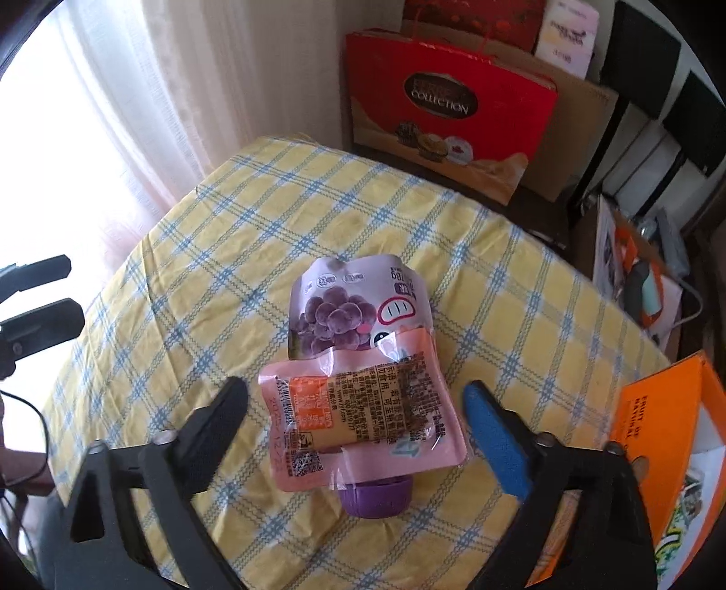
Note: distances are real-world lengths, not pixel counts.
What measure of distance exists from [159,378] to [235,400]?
0.085m

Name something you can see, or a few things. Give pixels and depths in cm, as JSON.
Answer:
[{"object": "grape pouch", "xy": [350, 313], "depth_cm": 12.3}]

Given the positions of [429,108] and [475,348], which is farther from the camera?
[429,108]

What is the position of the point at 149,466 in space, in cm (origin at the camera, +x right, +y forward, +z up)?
(-5.5, 4.9, -4.4)

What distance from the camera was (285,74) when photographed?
0.754 feet

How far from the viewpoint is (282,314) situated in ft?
0.496

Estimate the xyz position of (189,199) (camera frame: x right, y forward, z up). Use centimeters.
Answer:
(-14.6, 20.3, 9.0)

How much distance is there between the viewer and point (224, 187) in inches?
8.08

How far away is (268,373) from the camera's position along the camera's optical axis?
112mm

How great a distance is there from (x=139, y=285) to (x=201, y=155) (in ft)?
0.487

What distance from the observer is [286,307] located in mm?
153

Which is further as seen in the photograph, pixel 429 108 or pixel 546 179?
pixel 546 179

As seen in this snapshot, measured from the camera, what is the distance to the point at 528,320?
0.145 meters

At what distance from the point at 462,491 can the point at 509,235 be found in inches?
6.32

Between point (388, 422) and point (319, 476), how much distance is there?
0.117 ft

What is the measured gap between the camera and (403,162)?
46.1 centimetres

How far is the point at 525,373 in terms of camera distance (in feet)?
0.434

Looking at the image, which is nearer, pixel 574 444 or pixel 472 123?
pixel 574 444
